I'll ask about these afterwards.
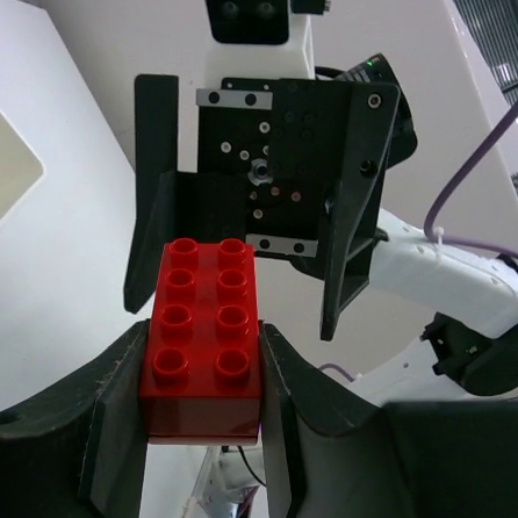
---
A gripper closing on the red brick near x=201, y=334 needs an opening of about 31 millimeters.
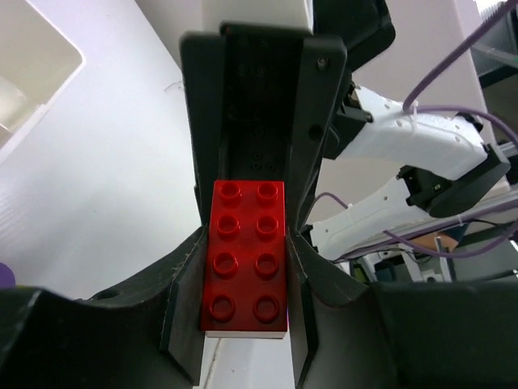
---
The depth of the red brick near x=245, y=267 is 122 millimeters.
